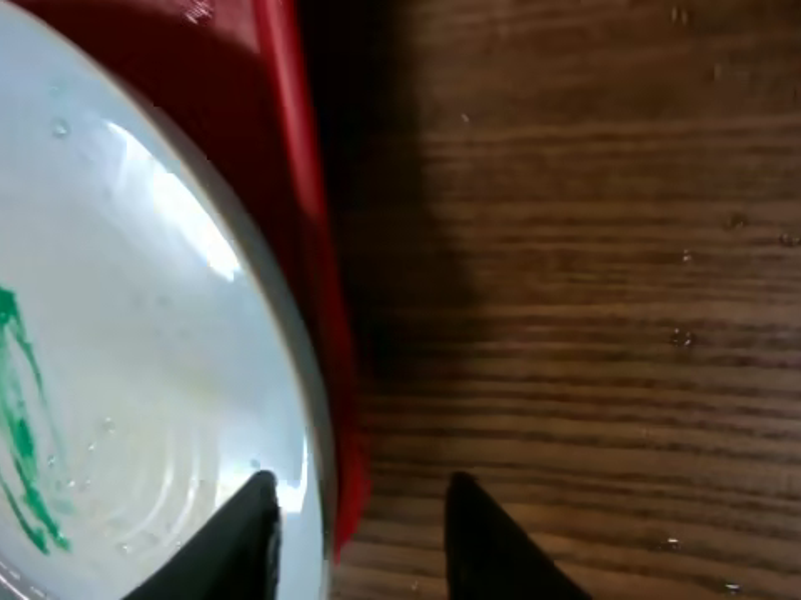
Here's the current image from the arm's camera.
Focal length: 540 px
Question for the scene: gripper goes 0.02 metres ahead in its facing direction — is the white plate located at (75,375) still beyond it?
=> yes
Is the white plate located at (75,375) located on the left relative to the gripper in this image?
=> yes
